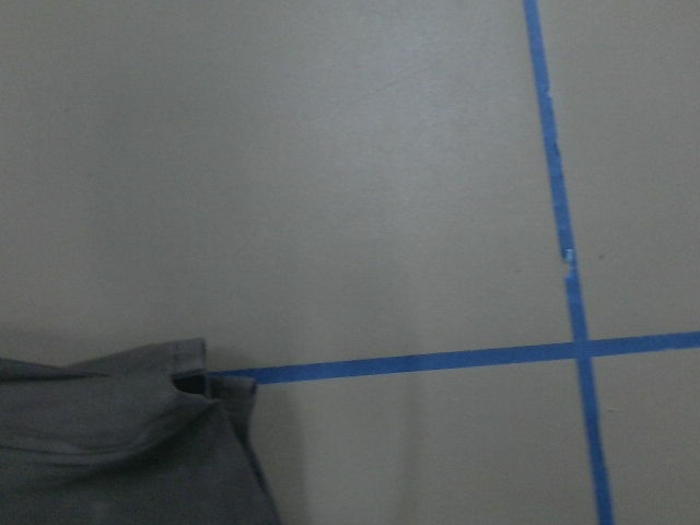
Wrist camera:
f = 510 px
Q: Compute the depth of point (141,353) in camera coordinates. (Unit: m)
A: Approx. 0.309 m.
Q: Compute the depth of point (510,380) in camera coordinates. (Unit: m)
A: Approx. 0.311 m.
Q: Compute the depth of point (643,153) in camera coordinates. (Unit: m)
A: Approx. 0.340 m.
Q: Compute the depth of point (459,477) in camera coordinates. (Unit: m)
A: Approx. 0.300 m.
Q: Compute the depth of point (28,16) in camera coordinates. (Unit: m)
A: Approx. 0.355 m.
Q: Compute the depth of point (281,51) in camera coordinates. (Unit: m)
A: Approx. 0.352 m.
